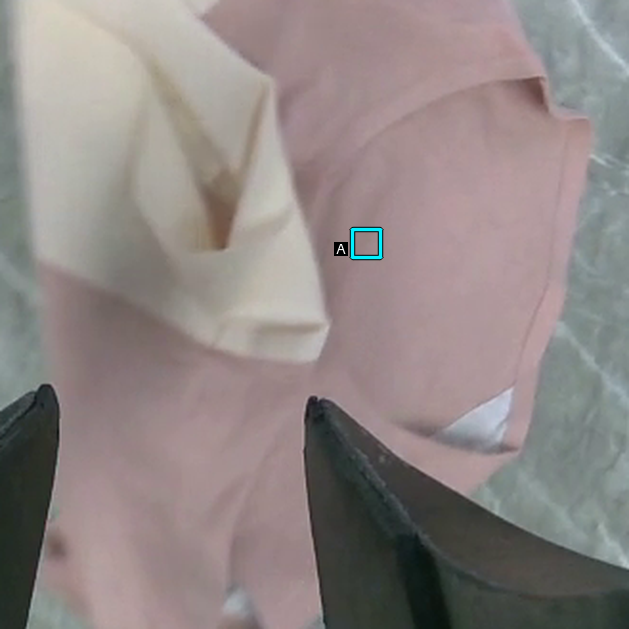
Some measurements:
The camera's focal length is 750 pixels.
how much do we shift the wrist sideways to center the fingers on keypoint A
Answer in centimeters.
Looks like 6.1 cm right.
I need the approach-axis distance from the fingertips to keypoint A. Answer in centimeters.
Around 11.4 cm to go.
